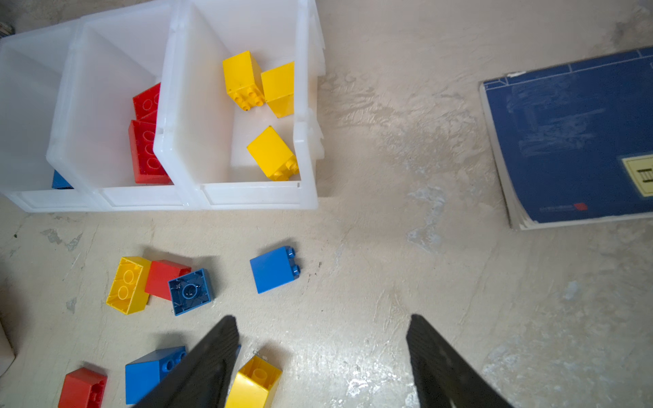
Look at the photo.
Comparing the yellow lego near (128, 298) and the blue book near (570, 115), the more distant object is the yellow lego.
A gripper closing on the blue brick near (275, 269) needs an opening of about 4.1 cm.
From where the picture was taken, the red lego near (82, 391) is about 24.2 cm away.
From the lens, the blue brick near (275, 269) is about 21.9 cm away.
